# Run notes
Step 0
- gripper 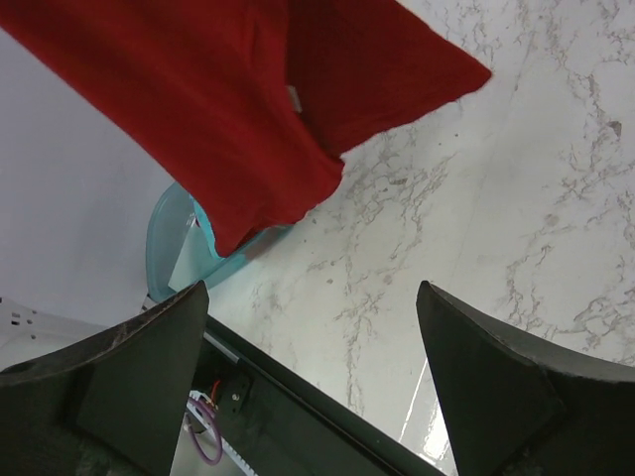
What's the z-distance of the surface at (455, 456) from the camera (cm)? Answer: 11.2
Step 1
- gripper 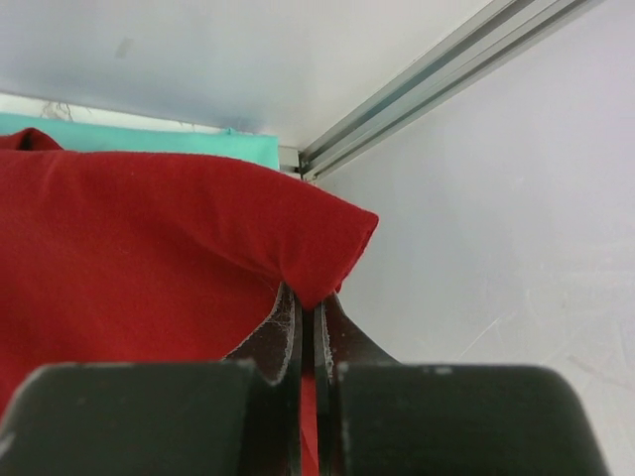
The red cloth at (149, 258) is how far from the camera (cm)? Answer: 17.4
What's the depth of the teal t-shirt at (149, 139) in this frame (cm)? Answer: 30.2
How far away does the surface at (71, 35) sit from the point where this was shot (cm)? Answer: 24.3
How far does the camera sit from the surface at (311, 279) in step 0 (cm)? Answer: 57.7
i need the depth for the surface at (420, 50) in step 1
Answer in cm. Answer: 29.7
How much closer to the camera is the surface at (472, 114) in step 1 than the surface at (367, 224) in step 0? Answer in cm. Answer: 24.7
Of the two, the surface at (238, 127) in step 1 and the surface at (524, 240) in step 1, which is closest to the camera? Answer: surface at (524, 240) in step 1
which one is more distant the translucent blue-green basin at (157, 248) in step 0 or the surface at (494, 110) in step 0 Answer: translucent blue-green basin at (157, 248) in step 0
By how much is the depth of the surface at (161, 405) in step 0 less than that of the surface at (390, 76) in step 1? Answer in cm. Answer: 22.3
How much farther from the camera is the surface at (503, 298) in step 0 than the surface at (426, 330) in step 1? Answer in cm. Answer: 7.0
